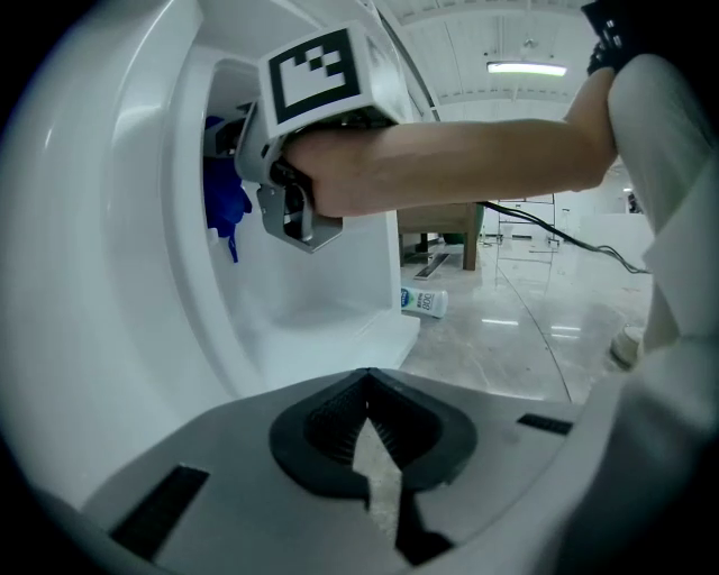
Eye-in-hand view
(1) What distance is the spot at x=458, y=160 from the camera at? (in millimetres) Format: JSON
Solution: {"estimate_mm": 88}
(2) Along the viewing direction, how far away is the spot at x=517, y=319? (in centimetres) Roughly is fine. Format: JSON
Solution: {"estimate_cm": 32}
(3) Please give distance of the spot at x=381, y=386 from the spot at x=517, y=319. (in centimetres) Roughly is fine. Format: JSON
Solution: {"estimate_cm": 45}
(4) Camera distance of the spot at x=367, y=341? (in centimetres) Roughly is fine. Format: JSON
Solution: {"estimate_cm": 25}
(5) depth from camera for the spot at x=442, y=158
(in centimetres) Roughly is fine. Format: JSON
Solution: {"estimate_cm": 9}
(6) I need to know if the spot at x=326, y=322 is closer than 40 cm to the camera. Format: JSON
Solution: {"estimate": true}
